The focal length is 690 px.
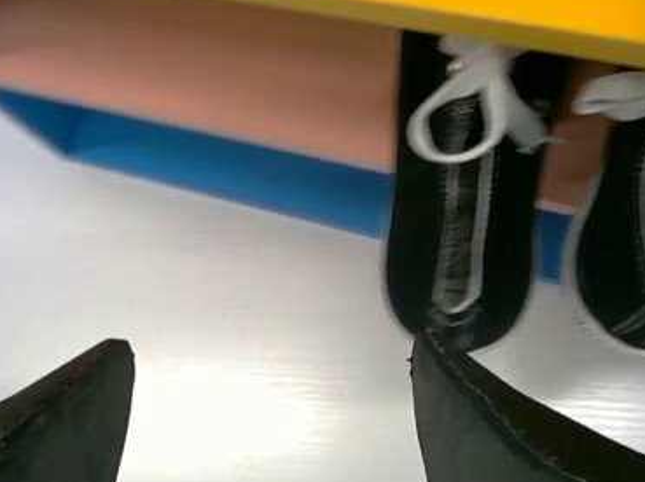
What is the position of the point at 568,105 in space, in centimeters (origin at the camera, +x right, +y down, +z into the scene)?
(10.5, -5.8, 30.2)

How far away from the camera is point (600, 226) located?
0.262 meters

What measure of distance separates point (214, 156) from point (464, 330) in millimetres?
296

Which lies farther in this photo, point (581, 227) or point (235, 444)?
point (235, 444)

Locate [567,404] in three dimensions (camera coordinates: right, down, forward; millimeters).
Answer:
(148, 99, 421)

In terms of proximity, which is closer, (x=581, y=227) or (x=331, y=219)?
(x=581, y=227)

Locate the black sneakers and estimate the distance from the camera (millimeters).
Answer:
[467, 240], 257 millimeters

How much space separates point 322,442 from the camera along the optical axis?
439 mm

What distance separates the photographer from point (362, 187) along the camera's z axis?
475 mm

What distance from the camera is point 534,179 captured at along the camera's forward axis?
0.929 ft

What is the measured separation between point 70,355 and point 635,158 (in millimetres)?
393

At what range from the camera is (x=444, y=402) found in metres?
0.120

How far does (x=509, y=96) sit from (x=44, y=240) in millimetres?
394

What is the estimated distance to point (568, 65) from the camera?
28.8 cm

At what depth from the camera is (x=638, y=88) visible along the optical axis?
0.756 feet

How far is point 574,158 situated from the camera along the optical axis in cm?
30.6

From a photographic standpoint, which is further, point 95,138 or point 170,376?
point 95,138

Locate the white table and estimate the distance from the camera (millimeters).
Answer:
(257,414), 452 millimeters

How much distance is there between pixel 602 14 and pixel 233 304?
33.5 cm
